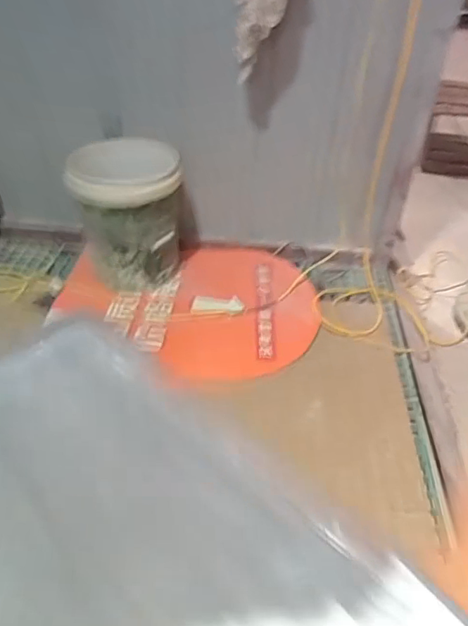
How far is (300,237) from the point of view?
2152 millimetres

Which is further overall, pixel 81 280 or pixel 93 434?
pixel 81 280

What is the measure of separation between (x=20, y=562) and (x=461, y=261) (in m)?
2.011

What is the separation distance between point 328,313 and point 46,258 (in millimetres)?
970

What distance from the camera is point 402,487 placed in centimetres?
112.6

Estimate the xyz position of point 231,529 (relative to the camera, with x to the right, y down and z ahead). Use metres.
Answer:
(-0.001, 0.143, 0.338)

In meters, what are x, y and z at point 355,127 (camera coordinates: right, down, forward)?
(0.424, -0.645, 1.802)

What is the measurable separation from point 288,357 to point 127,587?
1.129 meters

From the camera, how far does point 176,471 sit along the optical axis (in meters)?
0.368

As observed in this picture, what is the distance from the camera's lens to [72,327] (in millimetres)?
500

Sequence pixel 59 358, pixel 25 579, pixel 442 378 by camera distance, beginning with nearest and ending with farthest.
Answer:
pixel 25 579
pixel 59 358
pixel 442 378

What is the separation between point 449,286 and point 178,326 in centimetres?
102.1

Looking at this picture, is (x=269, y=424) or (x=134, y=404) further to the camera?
(x=269, y=424)

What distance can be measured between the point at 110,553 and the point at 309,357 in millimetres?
1099

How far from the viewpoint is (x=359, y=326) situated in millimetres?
1513

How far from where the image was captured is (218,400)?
126.8 centimetres

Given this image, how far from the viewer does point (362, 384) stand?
1.336 m

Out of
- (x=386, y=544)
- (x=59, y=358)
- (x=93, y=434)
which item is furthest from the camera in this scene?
(x=386, y=544)

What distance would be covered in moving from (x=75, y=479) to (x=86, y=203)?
1197mm

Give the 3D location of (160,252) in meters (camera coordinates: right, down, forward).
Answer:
(-0.230, -0.189, 1.614)

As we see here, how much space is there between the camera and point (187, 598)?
30.5 cm

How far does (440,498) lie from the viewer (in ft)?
3.629
